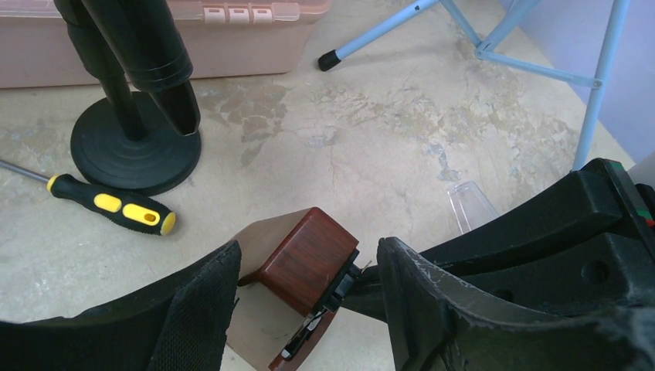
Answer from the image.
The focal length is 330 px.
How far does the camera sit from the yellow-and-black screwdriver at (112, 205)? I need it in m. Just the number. 0.269
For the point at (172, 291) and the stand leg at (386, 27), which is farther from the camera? stand leg at (386, 27)
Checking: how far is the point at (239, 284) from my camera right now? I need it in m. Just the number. 0.145
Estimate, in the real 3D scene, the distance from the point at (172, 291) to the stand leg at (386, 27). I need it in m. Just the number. 0.376
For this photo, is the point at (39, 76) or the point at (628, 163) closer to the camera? point at (39, 76)
